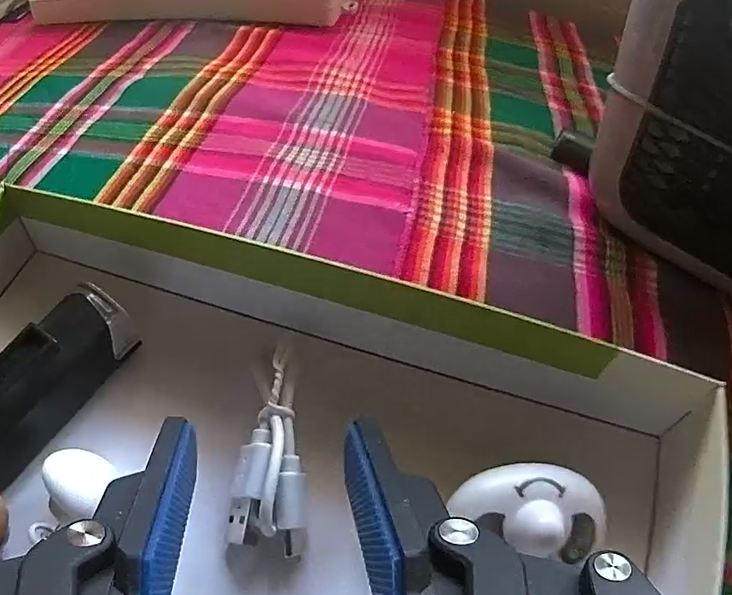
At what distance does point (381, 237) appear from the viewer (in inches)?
7.65

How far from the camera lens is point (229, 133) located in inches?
8.95

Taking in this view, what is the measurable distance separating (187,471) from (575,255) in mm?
165

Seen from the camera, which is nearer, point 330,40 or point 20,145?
point 20,145

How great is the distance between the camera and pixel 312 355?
158 mm

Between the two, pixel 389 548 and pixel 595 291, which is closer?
pixel 389 548

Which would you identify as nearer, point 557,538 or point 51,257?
point 557,538

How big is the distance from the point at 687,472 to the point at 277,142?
0.205 m

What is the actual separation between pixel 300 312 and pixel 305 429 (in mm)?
34

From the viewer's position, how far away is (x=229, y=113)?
238 millimetres

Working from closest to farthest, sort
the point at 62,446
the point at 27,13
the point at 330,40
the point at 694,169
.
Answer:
the point at 62,446 → the point at 694,169 → the point at 330,40 → the point at 27,13

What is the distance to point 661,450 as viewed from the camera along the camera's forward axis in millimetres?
145

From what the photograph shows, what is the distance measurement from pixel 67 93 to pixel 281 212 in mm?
171

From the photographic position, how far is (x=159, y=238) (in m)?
0.148

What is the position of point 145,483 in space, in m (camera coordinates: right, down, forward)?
(-0.040, 0.035, 0.086)

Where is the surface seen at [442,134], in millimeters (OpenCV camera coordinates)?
(38, -76, 240)

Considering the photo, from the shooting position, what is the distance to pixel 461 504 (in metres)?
0.120

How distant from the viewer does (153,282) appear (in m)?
0.166

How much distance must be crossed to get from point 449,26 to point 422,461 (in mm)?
302

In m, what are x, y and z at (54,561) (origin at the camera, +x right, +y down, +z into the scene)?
(-0.045, 0.041, 0.062)

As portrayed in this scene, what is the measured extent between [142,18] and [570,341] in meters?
0.354

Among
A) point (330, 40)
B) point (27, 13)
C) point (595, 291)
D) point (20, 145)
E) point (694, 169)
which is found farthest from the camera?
point (27, 13)

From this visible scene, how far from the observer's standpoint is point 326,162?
0.219 m
